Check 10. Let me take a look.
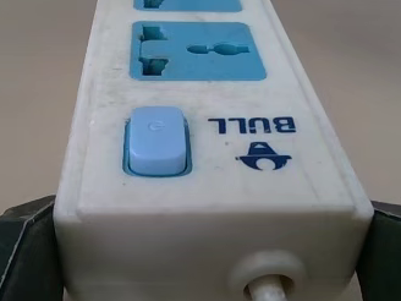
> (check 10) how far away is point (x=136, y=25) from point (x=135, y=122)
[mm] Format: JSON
{"value_mm": 49}
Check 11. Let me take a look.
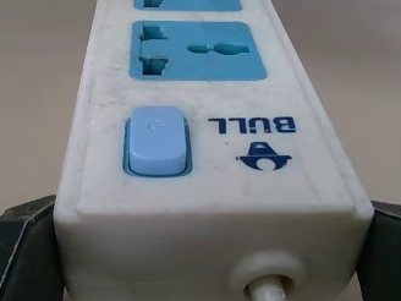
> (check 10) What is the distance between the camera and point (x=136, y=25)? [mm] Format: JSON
{"value_mm": 129}
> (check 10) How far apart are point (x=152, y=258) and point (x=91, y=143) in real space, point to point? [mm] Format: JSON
{"value_mm": 24}
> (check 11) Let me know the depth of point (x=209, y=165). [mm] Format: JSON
{"value_mm": 86}
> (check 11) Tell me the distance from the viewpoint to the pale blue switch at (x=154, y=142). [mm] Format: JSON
{"value_mm": 85}
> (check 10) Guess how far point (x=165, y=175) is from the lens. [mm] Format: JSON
{"value_mm": 84}
